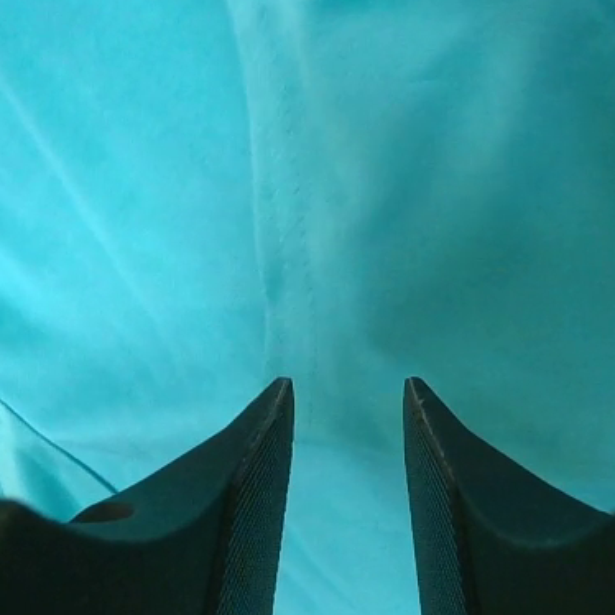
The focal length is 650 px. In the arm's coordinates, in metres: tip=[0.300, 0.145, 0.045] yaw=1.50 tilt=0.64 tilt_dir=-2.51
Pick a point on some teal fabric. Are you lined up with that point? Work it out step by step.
Teal fabric: pixel (540, 160)
Spot straight below the gripper: (395, 341)
Error right in the picture ≈ 0.033 m
Error up in the picture ≈ 0.050 m
Picture right, in the arm's axes = (cos(yaw), sin(yaw)) = (cos(1.50), sin(1.50)) = (0.071, 0.997)
Picture up, in the arm's axes = (-sin(yaw), cos(yaw)) = (-0.997, 0.071)
Move = error right · picture right + error up · picture up = 0.033 · (0.071, 0.997) + 0.050 · (-0.997, 0.071) = (-0.048, 0.036) m
Target = tip + move = (0.300, 0.145) + (-0.048, 0.036) = (0.252, 0.181) m
Length of the move = √((-0.048)² + 0.036²) = 0.060 m
Lined up (within 0.02 m)? 0.060 ≥ 0.02, so no
